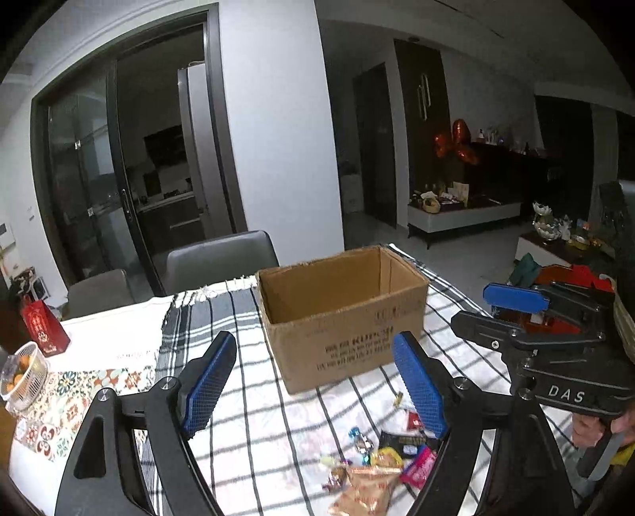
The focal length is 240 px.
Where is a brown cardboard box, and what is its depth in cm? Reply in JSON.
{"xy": [333, 314], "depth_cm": 29.0}
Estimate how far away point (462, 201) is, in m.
2.273
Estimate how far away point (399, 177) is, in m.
2.568
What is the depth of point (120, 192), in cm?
113.9
